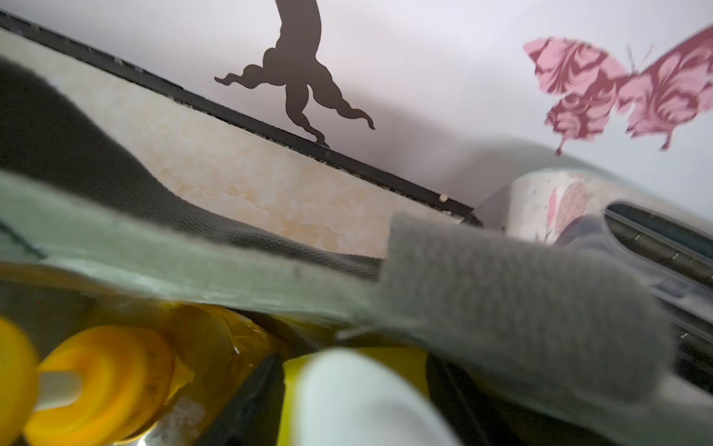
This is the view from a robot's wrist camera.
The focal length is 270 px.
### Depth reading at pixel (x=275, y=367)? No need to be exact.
Pixel (x=275, y=367) sits about 91 mm away.

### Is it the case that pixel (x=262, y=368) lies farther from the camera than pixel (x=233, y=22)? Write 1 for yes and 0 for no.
0

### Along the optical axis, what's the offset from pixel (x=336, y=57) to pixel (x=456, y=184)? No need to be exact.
Roughly 103 mm farther from the camera.

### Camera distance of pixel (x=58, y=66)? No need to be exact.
Estimated at 404 mm.

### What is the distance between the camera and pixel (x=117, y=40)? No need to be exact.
The camera is 419 mm from pixel (x=117, y=40).

